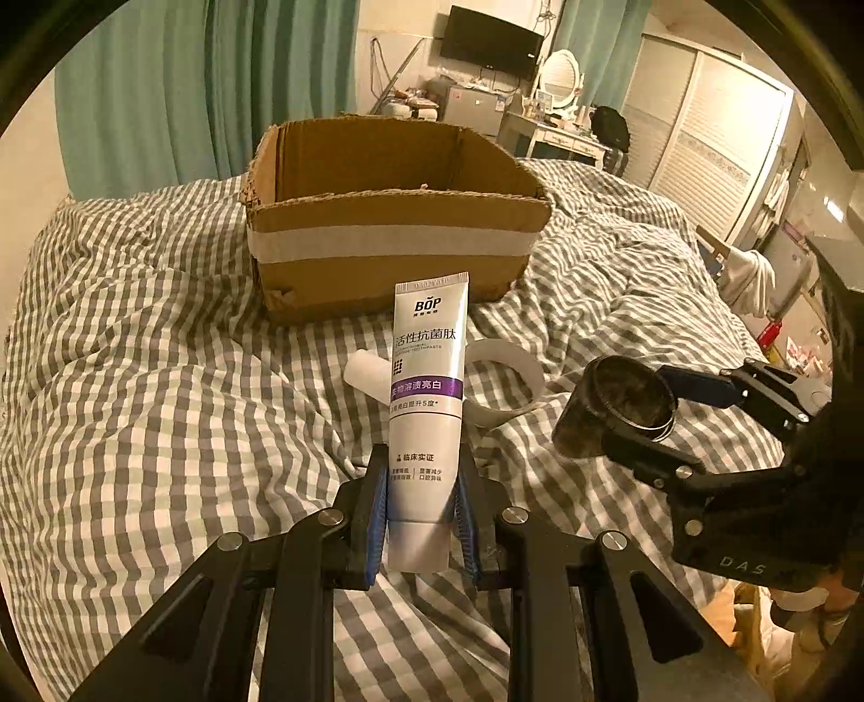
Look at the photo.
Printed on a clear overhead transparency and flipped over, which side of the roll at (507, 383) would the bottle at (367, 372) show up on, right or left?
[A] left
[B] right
B
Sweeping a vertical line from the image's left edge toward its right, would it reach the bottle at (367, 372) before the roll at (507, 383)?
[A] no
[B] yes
B
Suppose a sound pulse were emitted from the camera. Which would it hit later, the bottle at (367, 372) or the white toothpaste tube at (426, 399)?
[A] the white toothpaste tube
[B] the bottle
B
